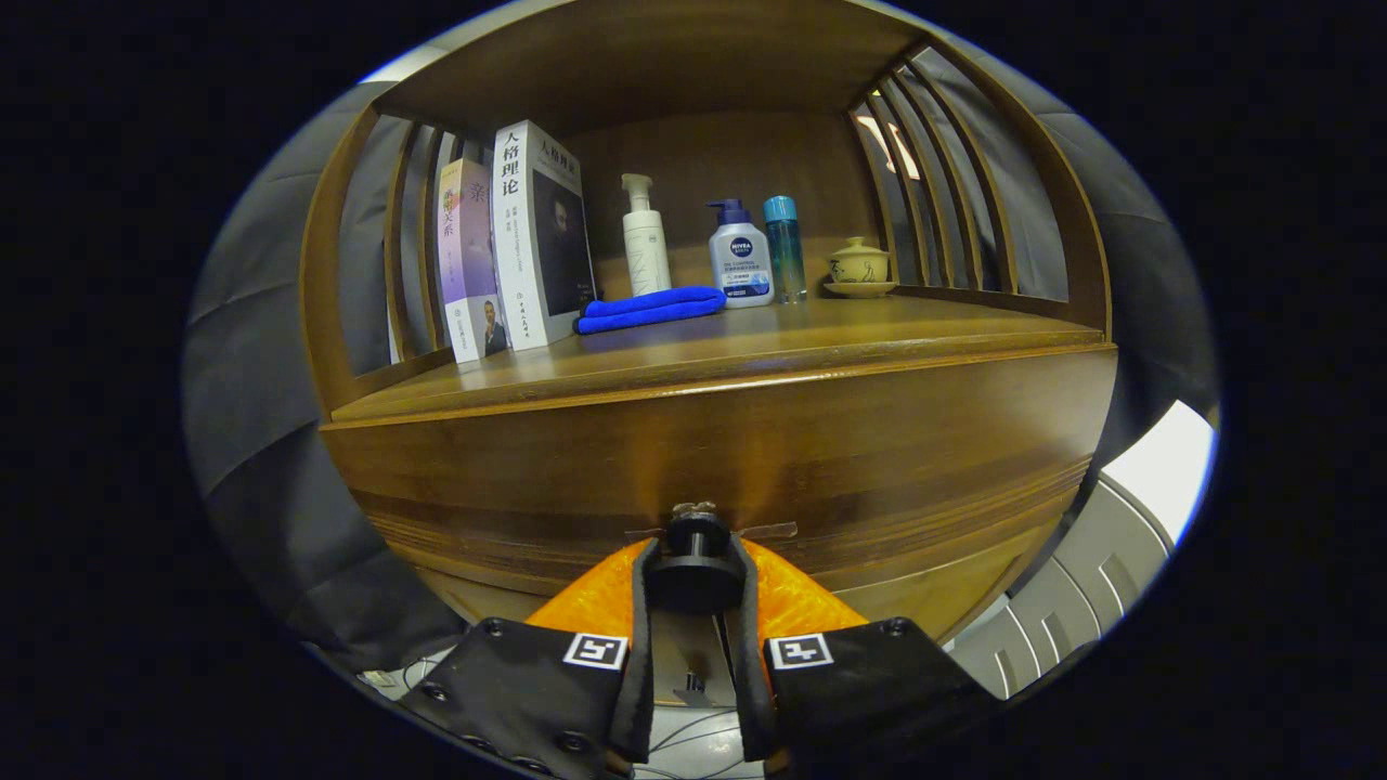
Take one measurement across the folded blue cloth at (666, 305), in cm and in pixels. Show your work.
True size ≈ 13.4 cm
Endpoints: (579, 320), (725, 296)
Size in the image = √((725 - 579)² + (320 - 296)²) = 148 px
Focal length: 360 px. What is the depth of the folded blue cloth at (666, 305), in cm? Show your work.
Distance from the camera = focal length · true size / size in the image = 360 · 13.4 / 148 = 32.6 cm
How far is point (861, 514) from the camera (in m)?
0.137
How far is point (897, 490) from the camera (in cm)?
13.3
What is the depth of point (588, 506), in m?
0.144
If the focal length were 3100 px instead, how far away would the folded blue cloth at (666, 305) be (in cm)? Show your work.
Distance from the camera = focal length · true size / size in the image = 3100 · 13.4 / 148 = 280.7 cm
